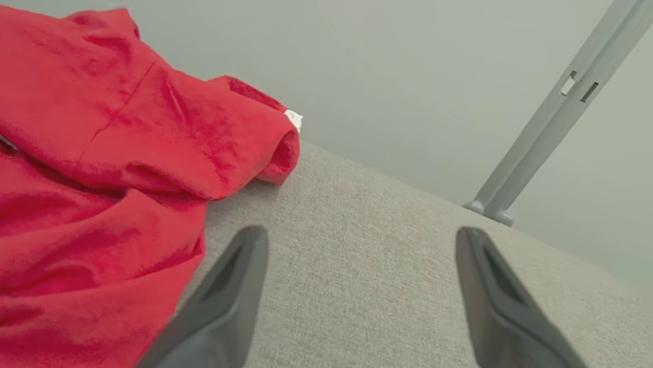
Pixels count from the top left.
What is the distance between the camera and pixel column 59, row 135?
Approximately 21.7 centimetres.

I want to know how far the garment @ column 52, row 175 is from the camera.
Approximately 21.7 centimetres.

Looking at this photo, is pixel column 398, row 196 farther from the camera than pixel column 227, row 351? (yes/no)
Yes.

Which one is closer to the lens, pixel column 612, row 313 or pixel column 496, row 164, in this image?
Pixel column 612, row 313.

